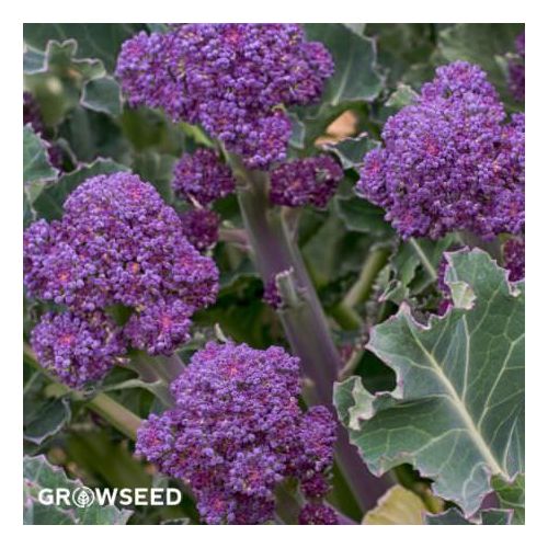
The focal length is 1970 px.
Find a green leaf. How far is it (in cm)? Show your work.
Position in the image: (448, 387)
Edge pixels: (422, 472), (488, 255)
Span in pixels = sqrt((488 - 422)**2 + (472 - 255)**2) = 227 px
Actual span ~ 6.9 cm
Distance = focal length * actual span / span in pixels = 1970 * 6.9 / 227 = 59.9 cm
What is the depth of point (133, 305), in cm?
59.7
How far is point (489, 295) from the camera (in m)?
0.592
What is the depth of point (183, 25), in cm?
63.6
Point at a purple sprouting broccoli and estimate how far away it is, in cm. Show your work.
Position in the image: (228, 80)
Edge pixels: (118, 65), (320, 93)
Span in pixels = sqrt((320 - 118)**2 + (93 - 65)**2) = 204 px
Actual span ~ 6.5 cm
Distance = focal length * actual span / span in pixels = 1970 * 6.5 / 204 = 62.8 cm
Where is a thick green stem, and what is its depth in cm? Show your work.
Position in the image: (301, 315)
Edge pixels: (232, 157), (370, 505)
Span in pixels = sqrt((370 - 232)**2 + (505 - 157)**2) = 374 px
Actual span ~ 12.3 cm
Distance = focal length * actual span / span in pixels = 1970 * 12.3 / 374 = 64.8 cm
